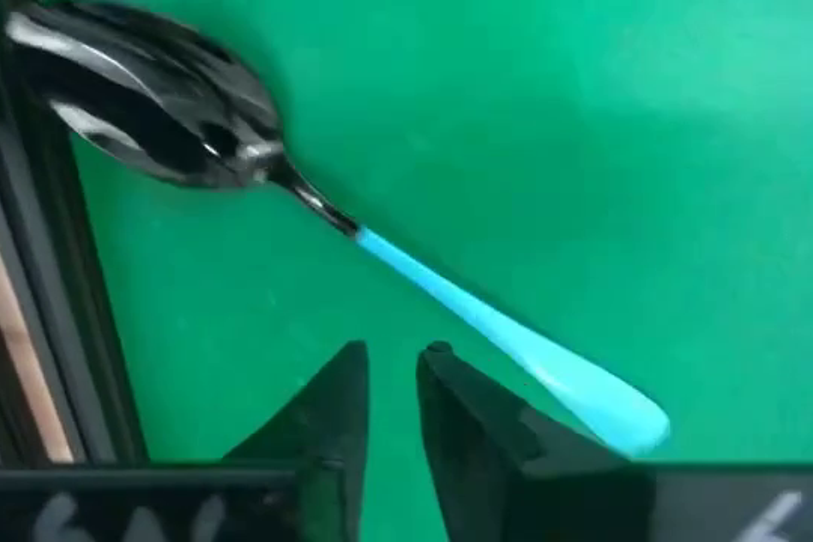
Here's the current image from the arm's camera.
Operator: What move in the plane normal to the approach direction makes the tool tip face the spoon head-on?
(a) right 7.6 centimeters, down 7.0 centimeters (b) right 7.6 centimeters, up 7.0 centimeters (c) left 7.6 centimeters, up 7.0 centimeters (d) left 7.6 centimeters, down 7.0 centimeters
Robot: (c) left 7.6 centimeters, up 7.0 centimeters
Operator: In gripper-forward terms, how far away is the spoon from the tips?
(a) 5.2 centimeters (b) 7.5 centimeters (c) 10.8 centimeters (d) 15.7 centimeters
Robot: (a) 5.2 centimeters
